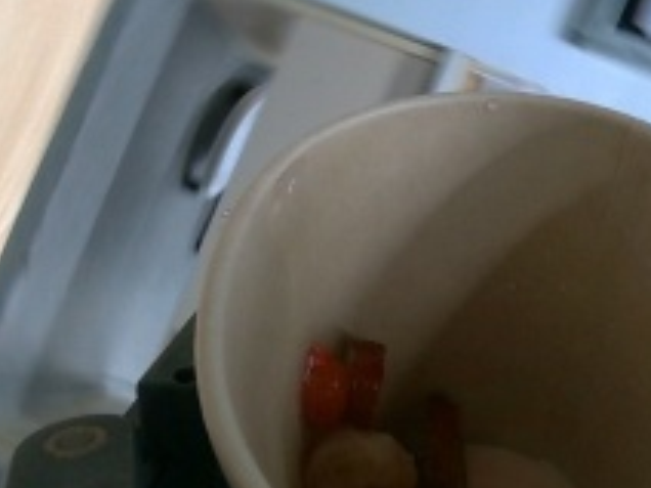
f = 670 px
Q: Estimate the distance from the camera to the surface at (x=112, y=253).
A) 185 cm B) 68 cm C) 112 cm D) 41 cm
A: A
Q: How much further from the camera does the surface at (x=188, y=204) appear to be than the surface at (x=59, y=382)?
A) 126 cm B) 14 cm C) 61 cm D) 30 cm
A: D
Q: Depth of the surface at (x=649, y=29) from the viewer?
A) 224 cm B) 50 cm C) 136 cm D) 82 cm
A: C
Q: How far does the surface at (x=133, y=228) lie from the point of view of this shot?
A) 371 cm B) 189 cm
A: B
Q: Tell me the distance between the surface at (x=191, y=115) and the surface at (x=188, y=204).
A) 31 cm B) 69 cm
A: A
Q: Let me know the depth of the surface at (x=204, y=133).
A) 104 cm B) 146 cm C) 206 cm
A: C
